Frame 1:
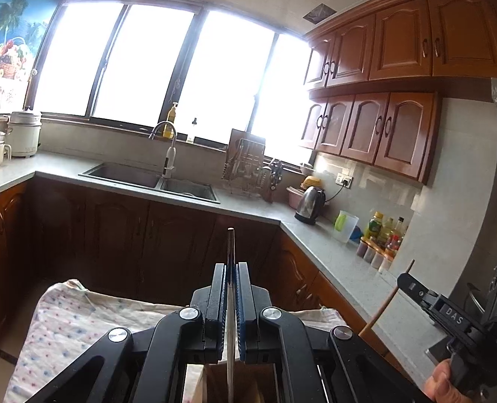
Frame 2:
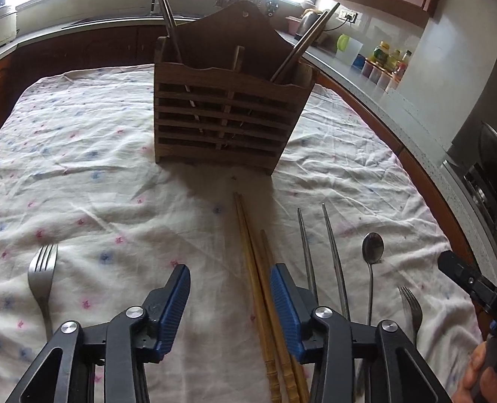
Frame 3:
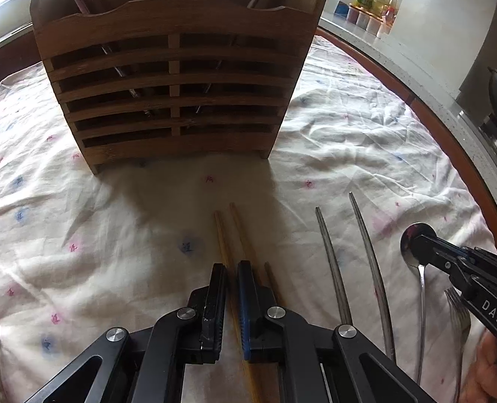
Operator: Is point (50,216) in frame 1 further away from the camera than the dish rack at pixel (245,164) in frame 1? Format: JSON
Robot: {"estimate": false}
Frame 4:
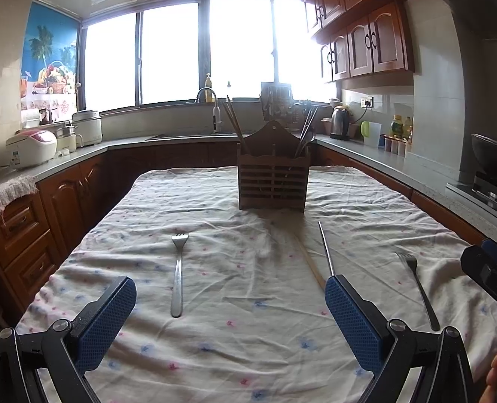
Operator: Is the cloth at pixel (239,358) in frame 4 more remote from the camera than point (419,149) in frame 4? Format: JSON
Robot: {"estimate": false}
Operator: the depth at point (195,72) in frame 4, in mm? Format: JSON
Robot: {"estimate_mm": 1908}
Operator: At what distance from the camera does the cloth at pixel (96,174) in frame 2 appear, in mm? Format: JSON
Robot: {"estimate_mm": 207}
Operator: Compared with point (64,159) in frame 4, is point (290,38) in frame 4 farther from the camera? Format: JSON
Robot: {"estimate": true}
